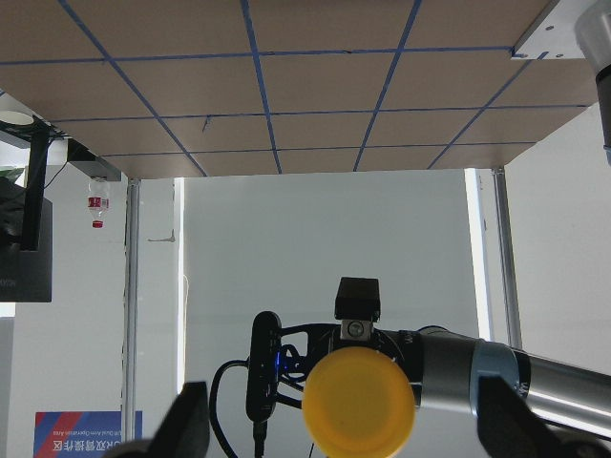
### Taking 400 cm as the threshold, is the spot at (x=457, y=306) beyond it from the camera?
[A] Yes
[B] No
[B] No

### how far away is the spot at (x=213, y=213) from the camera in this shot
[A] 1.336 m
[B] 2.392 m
[B] 2.392 m

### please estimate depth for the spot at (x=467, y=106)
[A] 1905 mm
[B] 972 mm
[B] 972 mm

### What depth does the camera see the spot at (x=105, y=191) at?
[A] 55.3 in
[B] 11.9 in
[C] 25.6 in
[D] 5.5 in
[A] 55.3 in

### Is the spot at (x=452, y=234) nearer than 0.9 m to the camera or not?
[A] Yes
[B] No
[B] No

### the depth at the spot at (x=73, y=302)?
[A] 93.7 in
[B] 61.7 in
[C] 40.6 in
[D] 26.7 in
[A] 93.7 in

